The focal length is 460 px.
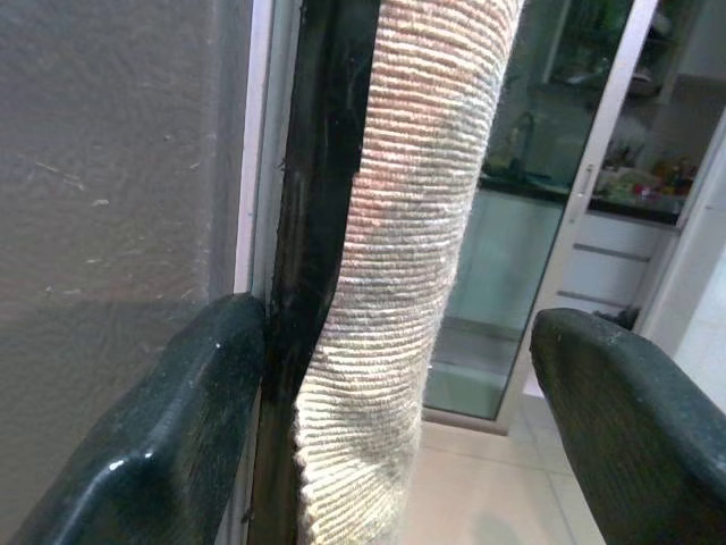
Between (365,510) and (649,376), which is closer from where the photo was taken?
(649,376)

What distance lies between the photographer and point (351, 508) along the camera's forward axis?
100 millimetres

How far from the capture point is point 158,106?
87 mm

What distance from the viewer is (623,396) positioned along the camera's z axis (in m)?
0.069

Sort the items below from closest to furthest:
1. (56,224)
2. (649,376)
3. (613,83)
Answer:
(649,376), (56,224), (613,83)

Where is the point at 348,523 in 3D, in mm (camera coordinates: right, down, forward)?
(-4, 54, 100)

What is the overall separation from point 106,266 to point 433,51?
3.05 inches

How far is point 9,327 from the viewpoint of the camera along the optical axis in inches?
3.88

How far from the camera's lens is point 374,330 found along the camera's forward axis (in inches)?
3.66

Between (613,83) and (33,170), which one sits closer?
(33,170)

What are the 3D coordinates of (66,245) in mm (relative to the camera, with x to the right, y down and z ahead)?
(-62, -6, 94)

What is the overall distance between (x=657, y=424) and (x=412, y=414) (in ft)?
0.178

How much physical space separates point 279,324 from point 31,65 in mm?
64

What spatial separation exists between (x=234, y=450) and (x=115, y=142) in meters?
0.063

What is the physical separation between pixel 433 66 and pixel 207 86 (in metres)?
0.042

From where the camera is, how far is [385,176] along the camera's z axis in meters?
0.081

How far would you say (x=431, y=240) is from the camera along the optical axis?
0.298 feet

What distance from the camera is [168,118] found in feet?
0.288

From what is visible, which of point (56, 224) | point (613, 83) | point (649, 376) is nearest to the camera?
point (649, 376)

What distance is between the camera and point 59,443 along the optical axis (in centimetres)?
11.0

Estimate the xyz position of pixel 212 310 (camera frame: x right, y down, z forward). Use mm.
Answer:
(-29, 7, 87)
